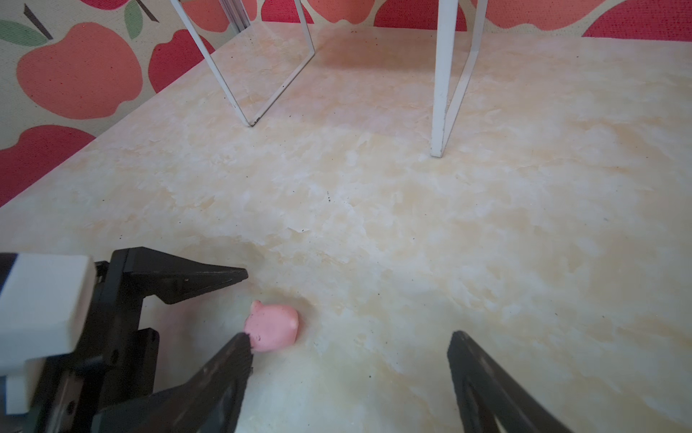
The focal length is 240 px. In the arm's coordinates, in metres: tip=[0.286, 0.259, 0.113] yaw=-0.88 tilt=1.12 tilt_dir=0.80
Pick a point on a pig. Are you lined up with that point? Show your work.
Pig: at (273, 326)
Where the gripper would land if it went straight down: (377, 369)
Gap right in the image ≈ -0.077 m
Gap up in the image ≈ 0.026 m
Image right, in the arm's axes = (cos(yaw), sin(yaw)) = (cos(-0.88), sin(-0.88)) = (0.637, -0.771)
Image up, in the arm's axes = (-sin(yaw), cos(yaw)) = (0.771, 0.637)
Move = gap right × image right + gap up × image up = -0.077 × (0.637, -0.771) + 0.026 × (0.771, 0.637) = (-0.029, 0.076) m
New position = tip + move = (0.286, 0.259) + (-0.029, 0.076) = (0.257, 0.335) m
Length of the move = √((-0.029)² + 0.076²) = 0.081 m
Lined up (within 0.02 m)? 0.081 ≥ 0.02, so no
